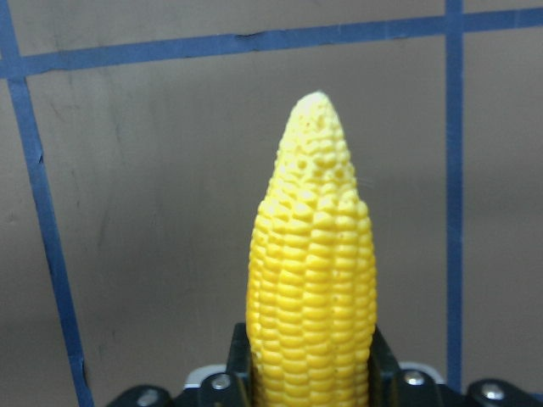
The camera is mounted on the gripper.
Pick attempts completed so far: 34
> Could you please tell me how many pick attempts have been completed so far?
34 pick attempts
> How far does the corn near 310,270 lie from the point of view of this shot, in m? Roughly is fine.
0.12 m.
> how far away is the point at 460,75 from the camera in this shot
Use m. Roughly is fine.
0.22 m.
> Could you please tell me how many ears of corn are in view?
There is one ear of corn in view.
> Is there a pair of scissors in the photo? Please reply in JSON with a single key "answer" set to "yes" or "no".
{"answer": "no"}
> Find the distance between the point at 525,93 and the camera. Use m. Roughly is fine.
0.22 m.
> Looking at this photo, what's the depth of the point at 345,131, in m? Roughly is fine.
0.22 m.
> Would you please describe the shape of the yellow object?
Long and tapered to a rounded tip
